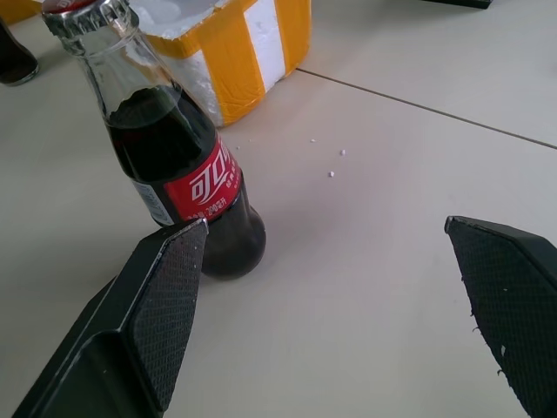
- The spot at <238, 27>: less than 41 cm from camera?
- Yes
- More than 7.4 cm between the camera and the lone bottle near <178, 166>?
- Yes
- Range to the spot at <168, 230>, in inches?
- 3.5 in
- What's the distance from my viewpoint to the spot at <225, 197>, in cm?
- 17.5 cm
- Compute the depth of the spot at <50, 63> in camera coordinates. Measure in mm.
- 455 mm
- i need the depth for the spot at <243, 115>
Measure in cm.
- 32.6 cm
